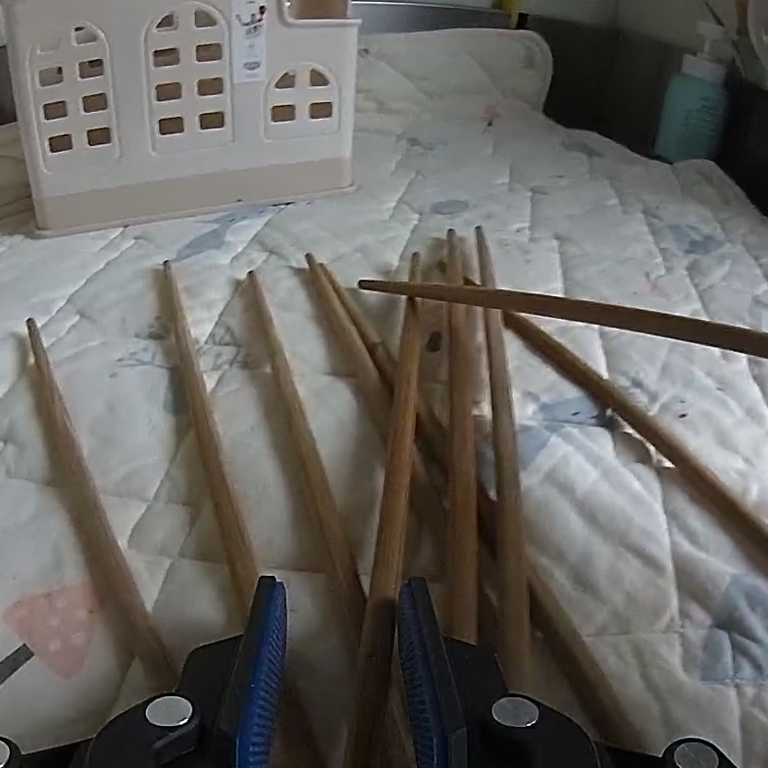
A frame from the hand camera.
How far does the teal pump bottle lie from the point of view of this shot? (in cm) 45
